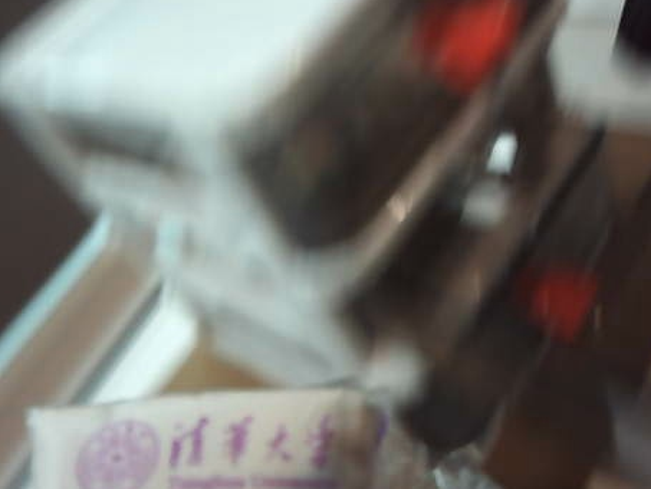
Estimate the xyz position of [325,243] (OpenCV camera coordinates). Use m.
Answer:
(0.000, 0.000, 0.181)

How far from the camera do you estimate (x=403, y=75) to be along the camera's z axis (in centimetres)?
17.8

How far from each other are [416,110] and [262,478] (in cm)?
12.8

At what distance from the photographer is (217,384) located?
31.4 centimetres

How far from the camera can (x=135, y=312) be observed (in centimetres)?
54.0

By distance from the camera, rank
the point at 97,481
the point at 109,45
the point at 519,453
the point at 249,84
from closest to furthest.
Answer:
the point at 97,481, the point at 249,84, the point at 109,45, the point at 519,453

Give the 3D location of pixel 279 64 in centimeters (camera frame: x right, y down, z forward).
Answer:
(-1.1, -4.2, 15.0)

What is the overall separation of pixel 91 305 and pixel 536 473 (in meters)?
0.423

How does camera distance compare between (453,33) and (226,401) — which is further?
(453,33)

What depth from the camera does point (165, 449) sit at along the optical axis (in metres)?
0.082

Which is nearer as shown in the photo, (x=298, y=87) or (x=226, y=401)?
(x=226, y=401)

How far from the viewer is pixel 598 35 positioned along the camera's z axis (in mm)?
509

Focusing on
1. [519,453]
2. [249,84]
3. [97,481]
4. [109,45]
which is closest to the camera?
[97,481]

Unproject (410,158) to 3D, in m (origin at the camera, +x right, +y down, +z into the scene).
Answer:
(0.024, -0.024, 0.186)

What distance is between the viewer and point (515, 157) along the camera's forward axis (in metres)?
0.234

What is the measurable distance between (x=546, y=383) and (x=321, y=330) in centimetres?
10.8

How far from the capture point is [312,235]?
17.9cm

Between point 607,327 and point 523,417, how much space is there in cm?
5.8

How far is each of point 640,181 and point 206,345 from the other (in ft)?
0.709

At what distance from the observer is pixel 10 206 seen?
0.577 metres

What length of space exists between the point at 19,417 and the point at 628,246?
1.519 ft

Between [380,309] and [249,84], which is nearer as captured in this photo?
[249,84]

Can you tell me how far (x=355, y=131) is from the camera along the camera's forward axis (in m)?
0.173
